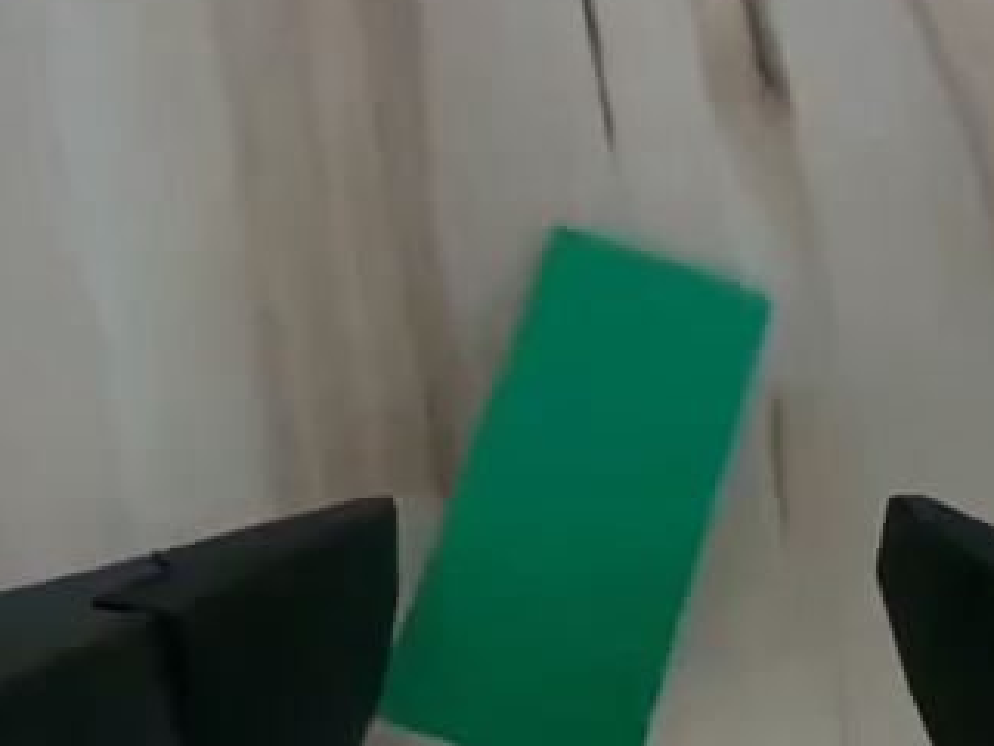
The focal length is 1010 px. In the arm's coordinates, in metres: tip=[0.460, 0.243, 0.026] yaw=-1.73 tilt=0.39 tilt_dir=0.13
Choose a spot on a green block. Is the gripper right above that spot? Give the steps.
Green block: at (589, 515)
Going straight down, the gripper lands at: (646, 541)
Offset right in the image ≈ -0.006 m
Offset up in the image ≈ 0.003 m
Image right, in the arm's axes = (cos(yaw), sin(yaw)) = (cos(-1.73), sin(-1.73)) = (-0.159, -0.987)
Image up, in the arm's axes = (-sin(yaw), cos(yaw)) = (0.987, -0.159)
Move = offset right × image right + offset up × image up = -0.006 × (-0.159, -0.987) + 0.003 × (0.987, -0.159) = (0.004, 0.005) m
New position = tip + move = (0.460, 0.243) + (0.004, 0.005) = (0.464, 0.248) m
Distance to move = √(0.004² + 0.005²) = 0.006 m
Lined up (within 0.02 m)? 0.006 < 0.02, so yes
